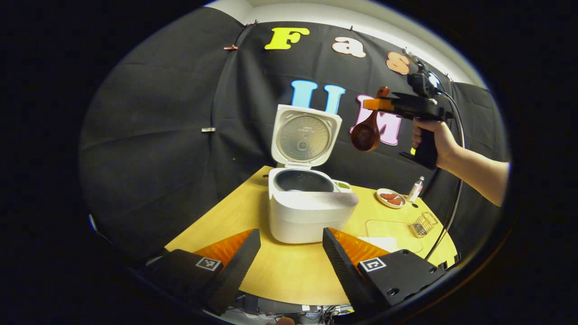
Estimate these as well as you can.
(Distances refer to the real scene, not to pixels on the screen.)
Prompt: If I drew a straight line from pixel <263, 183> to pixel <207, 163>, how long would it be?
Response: ~47.9cm

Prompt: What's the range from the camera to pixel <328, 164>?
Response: ~92.7cm

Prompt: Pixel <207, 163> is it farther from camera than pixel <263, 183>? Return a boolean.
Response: True

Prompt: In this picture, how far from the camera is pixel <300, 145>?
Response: ~55.7cm

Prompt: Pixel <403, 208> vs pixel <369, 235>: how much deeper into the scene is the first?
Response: ~18.2cm

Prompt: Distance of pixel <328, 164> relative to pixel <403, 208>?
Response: ~59.0cm

